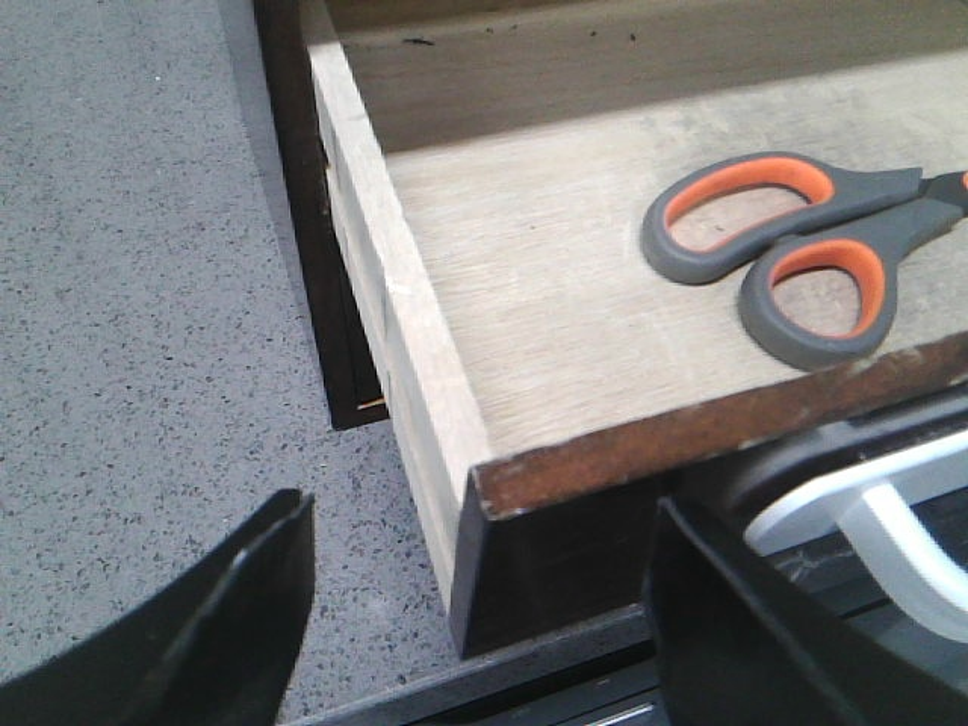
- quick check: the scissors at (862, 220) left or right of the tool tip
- right
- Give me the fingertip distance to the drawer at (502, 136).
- 7 inches
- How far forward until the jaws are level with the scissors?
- 6 inches
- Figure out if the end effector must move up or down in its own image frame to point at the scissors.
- up
